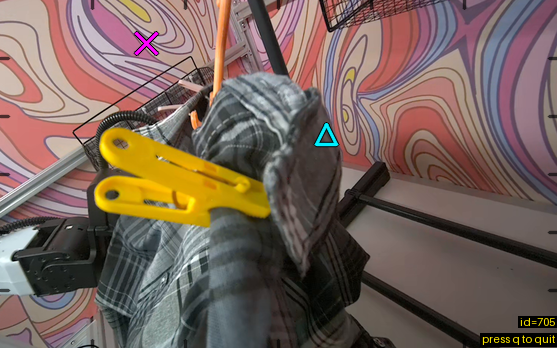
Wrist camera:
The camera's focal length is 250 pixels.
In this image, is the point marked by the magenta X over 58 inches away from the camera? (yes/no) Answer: No
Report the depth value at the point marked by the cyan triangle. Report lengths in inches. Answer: 4.3 inches
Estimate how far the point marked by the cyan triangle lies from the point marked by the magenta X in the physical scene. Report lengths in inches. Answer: 27.2 inches
